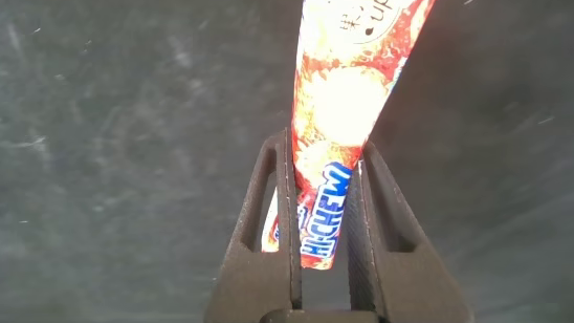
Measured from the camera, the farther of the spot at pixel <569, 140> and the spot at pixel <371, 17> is the spot at pixel <569, 140>.
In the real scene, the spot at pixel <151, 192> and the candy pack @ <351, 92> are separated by 0.193 meters, point to point.
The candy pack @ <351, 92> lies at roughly 0.091 meters from the camera.
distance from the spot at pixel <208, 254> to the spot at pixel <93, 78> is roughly 0.149 meters
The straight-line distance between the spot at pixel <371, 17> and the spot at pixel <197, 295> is 0.277 meters.
